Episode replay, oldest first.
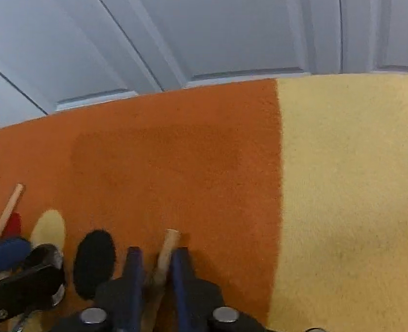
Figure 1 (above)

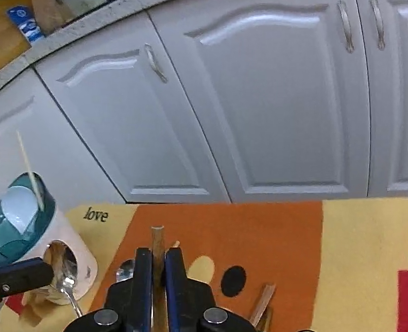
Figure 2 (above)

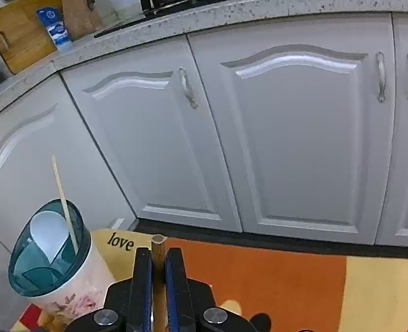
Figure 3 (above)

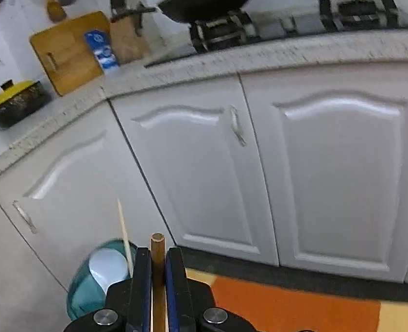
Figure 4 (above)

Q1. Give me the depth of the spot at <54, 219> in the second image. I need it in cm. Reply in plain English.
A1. From the lens, the spot at <54, 219> in the second image is about 29.7 cm away.

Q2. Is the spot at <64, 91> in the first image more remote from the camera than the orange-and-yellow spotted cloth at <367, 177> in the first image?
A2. Yep

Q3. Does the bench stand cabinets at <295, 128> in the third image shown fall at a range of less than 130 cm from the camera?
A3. Yep

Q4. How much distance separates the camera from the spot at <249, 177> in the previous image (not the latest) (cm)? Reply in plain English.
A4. The depth of the spot at <249, 177> in the previous image (not the latest) is 83.3 cm.

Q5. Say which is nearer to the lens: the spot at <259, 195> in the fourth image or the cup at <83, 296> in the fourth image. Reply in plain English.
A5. Looking at the spot at <259, 195> in the fourth image and the cup at <83, 296> in the fourth image, what sits nearer the lens is the cup at <83, 296> in the fourth image.

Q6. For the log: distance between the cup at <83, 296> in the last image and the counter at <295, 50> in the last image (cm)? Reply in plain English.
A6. The actual distance between the cup at <83, 296> in the last image and the counter at <295, 50> in the last image is close to 56.5 cm.

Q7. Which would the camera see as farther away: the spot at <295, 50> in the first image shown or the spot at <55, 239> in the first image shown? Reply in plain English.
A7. Seen from the camera, of the spot at <295, 50> in the first image shown and the spot at <55, 239> in the first image shown the further one is the spot at <295, 50> in the first image shown.

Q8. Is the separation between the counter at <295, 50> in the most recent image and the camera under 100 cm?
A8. Yep

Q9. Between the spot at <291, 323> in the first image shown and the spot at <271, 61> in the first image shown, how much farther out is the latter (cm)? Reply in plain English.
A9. Along the optical axis, the spot at <271, 61> in the first image shown lies beyond the spot at <291, 323> in the first image shown by 52.0 cm.

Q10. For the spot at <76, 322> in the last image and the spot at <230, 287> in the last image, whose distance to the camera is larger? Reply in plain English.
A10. From the camera's viewpoint, the farther of the spot at <76, 322> in the last image and the spot at <230, 287> in the last image is the spot at <230, 287> in the last image.

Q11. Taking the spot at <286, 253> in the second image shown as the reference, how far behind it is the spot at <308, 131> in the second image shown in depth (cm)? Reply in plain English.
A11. Taking the spot at <286, 253> in the second image shown as the reference, the spot at <308, 131> in the second image shown is farther away by 41.6 cm.

